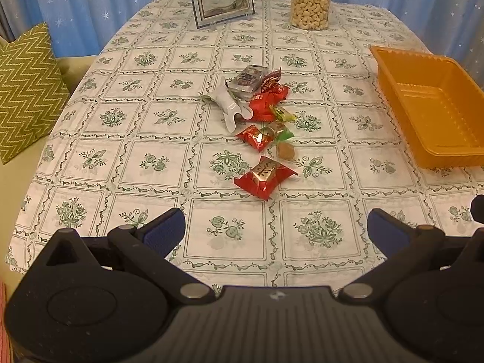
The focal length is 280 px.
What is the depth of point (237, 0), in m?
0.630
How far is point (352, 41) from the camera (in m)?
0.620
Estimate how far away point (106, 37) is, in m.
0.917
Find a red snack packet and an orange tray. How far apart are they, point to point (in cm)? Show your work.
Red snack packet: pixel (262, 178), depth ≈ 30.1 cm
Orange tray: pixel (451, 124), depth ≈ 44.2 cm
Offset in the image plane ≈ 34.4 cm
Depth offset = 44.2 - 30.1 = 14.1 cm
Distance = √(offset in the image plane² + depth offset²) = √(34.4² + 14.1²) = 37.2 cm
